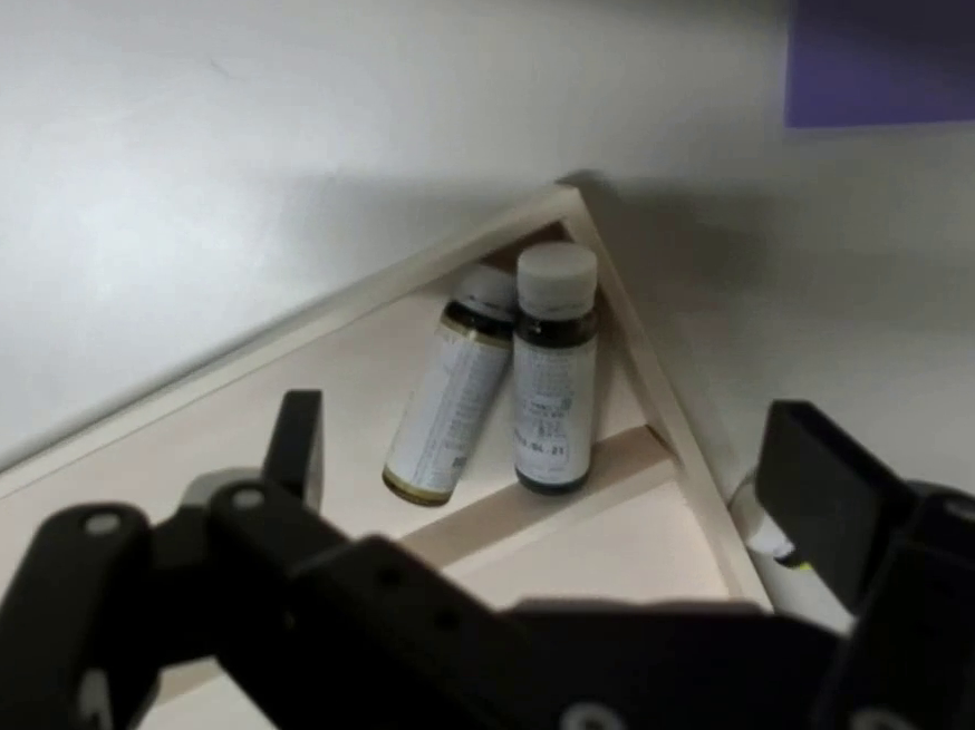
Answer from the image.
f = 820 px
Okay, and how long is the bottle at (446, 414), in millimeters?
79 mm.
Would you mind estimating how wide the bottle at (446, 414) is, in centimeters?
2.2 cm.
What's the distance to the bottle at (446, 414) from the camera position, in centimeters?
25.0 cm.
